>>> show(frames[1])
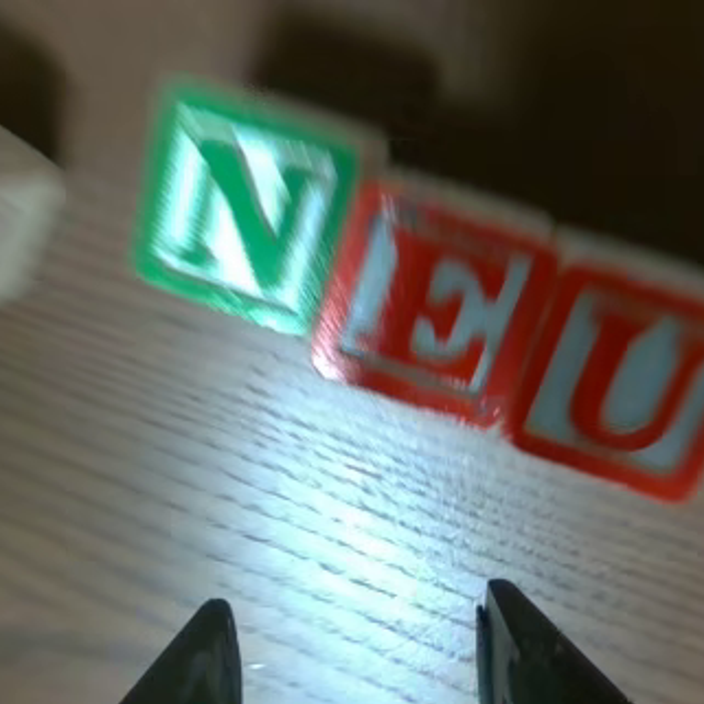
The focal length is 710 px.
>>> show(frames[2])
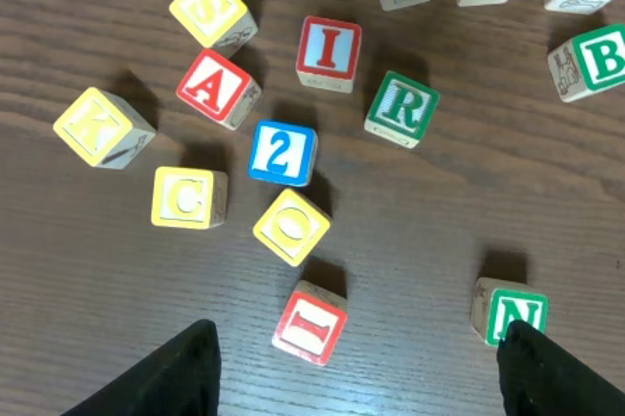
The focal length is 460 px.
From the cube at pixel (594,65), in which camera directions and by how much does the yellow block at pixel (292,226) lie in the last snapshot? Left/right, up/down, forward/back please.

6.2in left / 3.3in down / 0.2in back

